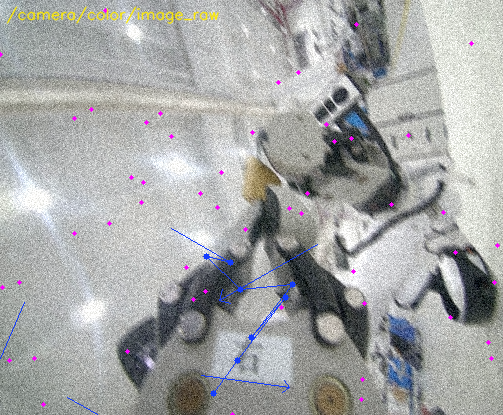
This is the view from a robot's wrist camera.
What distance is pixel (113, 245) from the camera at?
roughly 230 cm
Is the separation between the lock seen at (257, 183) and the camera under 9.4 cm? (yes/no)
no
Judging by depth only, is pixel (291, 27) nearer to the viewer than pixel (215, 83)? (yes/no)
no
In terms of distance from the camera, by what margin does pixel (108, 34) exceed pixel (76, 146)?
roughly 35 cm
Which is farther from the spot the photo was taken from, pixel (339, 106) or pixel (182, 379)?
pixel (339, 106)
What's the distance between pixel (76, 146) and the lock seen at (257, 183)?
roughly 296 cm
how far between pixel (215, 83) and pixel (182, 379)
roughly 436 cm
